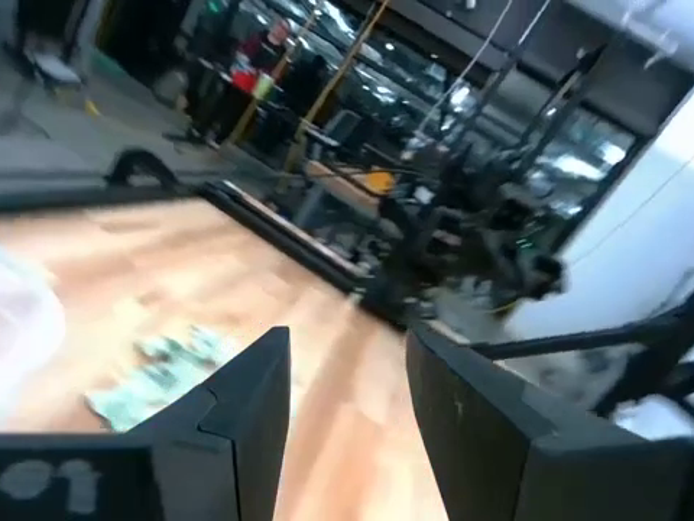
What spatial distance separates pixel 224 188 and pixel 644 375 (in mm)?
764

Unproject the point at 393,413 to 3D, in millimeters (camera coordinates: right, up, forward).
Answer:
(49, -164, 507)

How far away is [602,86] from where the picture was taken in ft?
13.354

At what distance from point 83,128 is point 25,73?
0.558m

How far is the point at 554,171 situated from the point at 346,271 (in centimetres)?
380.2

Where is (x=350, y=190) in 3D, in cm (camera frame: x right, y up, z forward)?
(1.1, 31.0, 208.6)

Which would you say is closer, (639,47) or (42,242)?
(42,242)

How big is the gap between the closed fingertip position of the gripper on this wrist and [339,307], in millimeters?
591

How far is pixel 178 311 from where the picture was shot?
17.33 inches

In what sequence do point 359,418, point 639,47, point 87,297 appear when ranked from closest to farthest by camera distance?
point 87,297 → point 359,418 → point 639,47

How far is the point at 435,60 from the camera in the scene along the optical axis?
14.125 feet

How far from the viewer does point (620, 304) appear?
12.798 feet

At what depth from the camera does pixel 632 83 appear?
399.4 cm

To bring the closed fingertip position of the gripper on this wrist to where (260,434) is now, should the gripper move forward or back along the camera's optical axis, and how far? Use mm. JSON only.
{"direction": "back", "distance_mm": 42}

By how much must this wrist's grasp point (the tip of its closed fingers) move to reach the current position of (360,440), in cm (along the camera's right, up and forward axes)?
(1.0, -14.4, 31.5)

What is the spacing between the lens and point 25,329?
27.5 centimetres

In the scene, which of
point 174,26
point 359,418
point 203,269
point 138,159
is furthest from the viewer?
point 174,26

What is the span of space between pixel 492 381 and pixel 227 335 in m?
0.407

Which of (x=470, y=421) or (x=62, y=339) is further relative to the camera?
(x=62, y=339)

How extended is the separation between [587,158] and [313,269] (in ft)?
12.905

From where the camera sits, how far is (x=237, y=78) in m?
4.274

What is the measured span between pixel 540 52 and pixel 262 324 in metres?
4.580

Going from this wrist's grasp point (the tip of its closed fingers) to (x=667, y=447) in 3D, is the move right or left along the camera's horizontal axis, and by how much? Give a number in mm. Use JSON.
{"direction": "right", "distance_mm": 26}

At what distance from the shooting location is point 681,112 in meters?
3.781

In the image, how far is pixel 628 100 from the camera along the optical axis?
400.3cm

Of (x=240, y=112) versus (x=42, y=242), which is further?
(x=240, y=112)

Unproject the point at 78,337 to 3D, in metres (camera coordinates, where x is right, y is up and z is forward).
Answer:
(-0.199, -0.057, 0.330)
